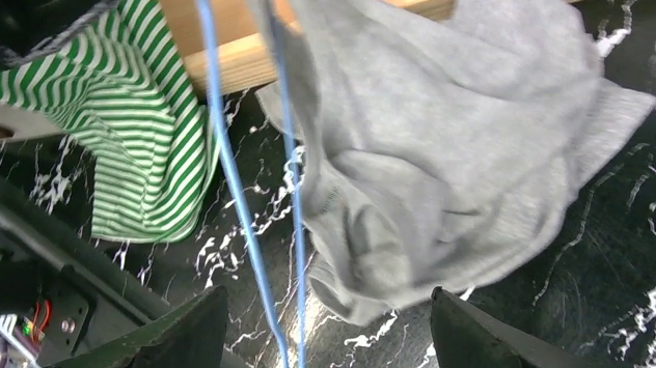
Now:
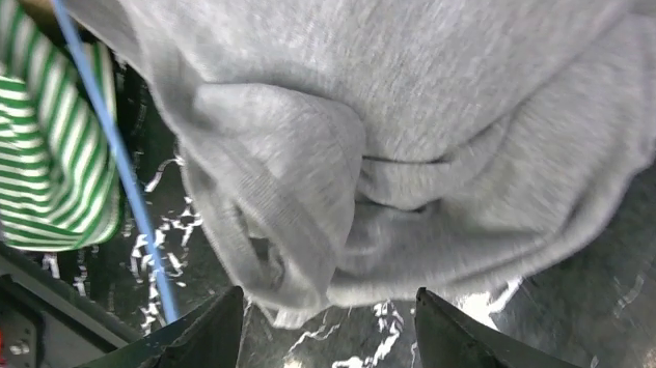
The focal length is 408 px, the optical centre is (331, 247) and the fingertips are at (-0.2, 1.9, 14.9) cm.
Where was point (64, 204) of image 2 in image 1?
[161, 207]
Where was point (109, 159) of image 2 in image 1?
[204, 181]
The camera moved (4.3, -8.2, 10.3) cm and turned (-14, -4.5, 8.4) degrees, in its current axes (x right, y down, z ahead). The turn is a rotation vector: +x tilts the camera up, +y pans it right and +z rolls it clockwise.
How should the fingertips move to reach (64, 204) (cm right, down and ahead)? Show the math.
Same point in image 1: (161, 207)
Lens distortion: small
Without the rotation = (161, 207) rotated by (14, 4.5, -8.4) degrees = (179, 129)
Parallax in x = 179 − 64 = 115 px
Pixels from centre = 179 − 331 = -152 px
Depth = (focal length × move right − pixels from centre × move ahead) / parallax = (408 × 4.3 − (-152) × 10.3) / 115 = (1754.4 − (-1565.6)) / 115 = 3320 / 115 = 28.9 cm
Right of the camera ≈ -19.1 cm
Down from the camera ≈ -3.0 cm
Offset = (right, down, depth) − fingertips = (-19.1, -3.0, 28.9) − (-0.2, 1.9, 14.9) = (-18.9, -4.9, 14.0) cm
Would the fingertips close on that exact spot? no
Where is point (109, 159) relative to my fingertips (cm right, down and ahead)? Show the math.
Same point in image 1: (204, 181)
Lens distortion: small
Without the rotation = (204, 181) rotated by (14, 4.5, -8.4) degrees = (215, 94)
Parallax in x = 215 − 109 = 106 px
Pixels from centre = 215 − 331 = -116 px
Depth = (focal length × move right − pixels from centre × move ahead) / parallax = (408 × 4.3 − (-116) × 10.3) / 106 = (1754.4 − (-1194.8)) / 106 = 2949.2 / 106 = 27.8 cm
Right of the camera = (x − centre x) × depth / focal length = (109 − 331) × 27.8 / 408 = -15.1 cm
Down from the camera = (y − centre y) × depth / focal length = (159 − 247) × 27.8 / 408 = -6.0 cm
Offset = (right, down, depth) − fingertips = (-15.1, -6.0, 27.8) − (-0.2, 1.9, 14.9) = (-14.9, -7.9, 12.9) cm
Would the fingertips close on that exact spot? no
